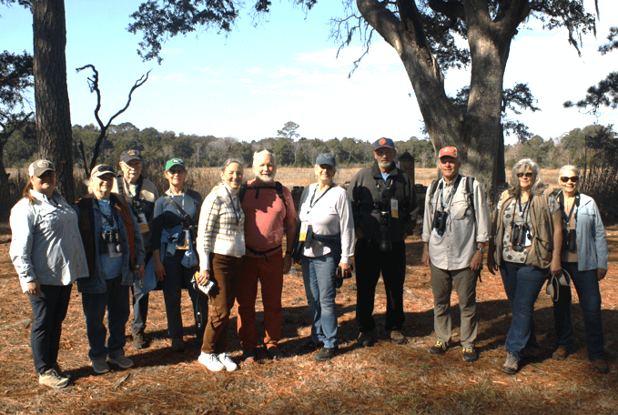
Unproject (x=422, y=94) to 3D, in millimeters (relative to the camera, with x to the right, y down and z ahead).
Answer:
(2664, -2653, 11000)

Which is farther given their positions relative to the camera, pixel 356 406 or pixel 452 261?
pixel 452 261

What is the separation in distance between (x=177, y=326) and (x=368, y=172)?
235 cm

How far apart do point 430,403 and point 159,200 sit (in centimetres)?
283

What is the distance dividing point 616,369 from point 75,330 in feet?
17.0

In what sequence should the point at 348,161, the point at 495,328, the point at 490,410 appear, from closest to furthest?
the point at 490,410 → the point at 495,328 → the point at 348,161

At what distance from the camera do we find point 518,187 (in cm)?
402

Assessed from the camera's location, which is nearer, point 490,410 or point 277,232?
point 490,410

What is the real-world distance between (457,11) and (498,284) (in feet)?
27.3

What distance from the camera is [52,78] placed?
24.3 ft

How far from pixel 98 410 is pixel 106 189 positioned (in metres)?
1.71

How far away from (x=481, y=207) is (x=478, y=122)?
7.19 meters

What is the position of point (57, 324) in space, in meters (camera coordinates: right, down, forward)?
(-2.00, 0.93, 3.74)

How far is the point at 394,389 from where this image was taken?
12.1ft

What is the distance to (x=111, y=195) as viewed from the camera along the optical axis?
4.02m

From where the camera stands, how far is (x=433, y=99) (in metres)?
10.8

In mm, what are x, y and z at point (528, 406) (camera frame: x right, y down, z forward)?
(1590, 1441, 3404)

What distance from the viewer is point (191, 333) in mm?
4984

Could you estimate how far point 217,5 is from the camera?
12750 millimetres

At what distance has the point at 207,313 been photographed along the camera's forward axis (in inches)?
174

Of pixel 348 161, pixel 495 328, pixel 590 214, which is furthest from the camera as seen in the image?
pixel 348 161

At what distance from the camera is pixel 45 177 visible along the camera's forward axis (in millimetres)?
3592
